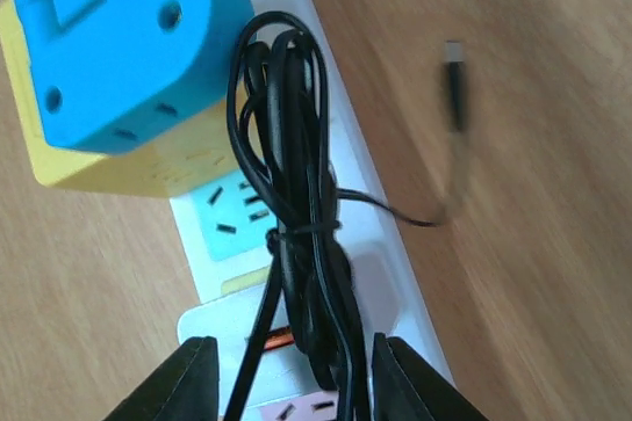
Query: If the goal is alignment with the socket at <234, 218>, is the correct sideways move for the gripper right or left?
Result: left
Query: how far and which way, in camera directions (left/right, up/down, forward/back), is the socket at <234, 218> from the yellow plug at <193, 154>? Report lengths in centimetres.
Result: 0.8 centimetres to the right; 2.1 centimetres down; 3.5 centimetres forward
